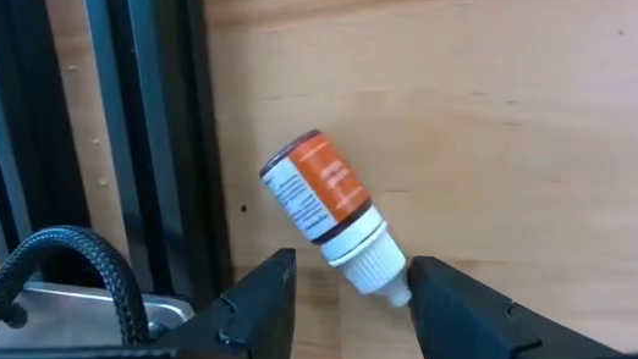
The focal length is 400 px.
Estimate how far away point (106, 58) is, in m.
0.106
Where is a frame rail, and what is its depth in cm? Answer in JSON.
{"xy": [159, 136], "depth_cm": 10.5}
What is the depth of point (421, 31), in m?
0.093
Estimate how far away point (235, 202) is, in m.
0.121
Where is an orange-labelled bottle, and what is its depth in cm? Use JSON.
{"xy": [329, 208], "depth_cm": 9.3}
